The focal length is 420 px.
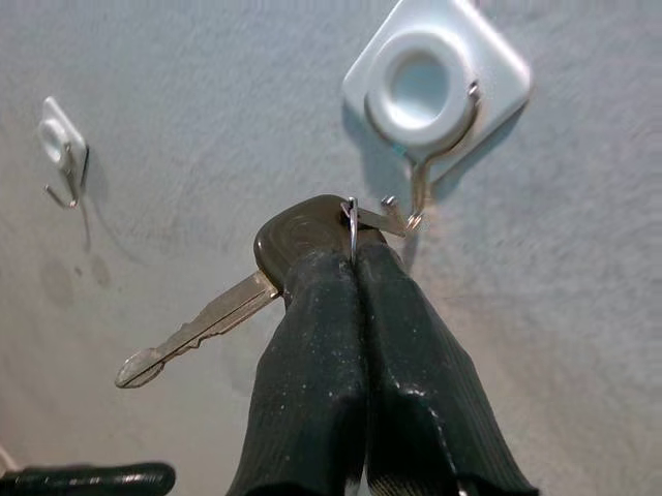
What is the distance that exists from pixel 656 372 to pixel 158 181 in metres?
0.22

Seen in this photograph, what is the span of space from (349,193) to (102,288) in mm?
248

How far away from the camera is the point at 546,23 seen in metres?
0.10

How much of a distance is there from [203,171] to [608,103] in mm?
158

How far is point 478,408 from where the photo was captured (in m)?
0.06

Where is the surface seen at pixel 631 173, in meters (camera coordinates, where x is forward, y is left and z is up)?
(0.100, -0.073, 0.017)

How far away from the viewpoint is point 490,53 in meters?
0.10

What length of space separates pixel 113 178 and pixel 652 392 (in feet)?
0.87

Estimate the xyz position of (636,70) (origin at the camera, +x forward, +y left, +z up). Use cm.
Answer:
(9.3, -6.8, 3.9)

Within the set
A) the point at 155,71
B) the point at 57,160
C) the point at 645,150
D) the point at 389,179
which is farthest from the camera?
the point at 57,160

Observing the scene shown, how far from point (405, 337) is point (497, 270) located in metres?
0.07

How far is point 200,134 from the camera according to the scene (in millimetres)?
188

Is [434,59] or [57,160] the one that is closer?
[434,59]

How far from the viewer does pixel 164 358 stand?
11.6 centimetres

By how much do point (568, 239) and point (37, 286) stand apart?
458 mm

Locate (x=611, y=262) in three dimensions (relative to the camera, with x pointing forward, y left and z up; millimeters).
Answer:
(110, -74, -5)

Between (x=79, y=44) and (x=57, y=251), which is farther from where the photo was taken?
(x=57, y=251)

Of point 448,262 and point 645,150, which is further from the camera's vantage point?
point 448,262

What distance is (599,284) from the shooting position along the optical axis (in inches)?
4.48

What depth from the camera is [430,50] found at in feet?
0.35

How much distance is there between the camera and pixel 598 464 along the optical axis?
132 mm

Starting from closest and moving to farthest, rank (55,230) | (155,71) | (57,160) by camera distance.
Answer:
(155,71), (57,160), (55,230)

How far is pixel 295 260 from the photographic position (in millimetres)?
116
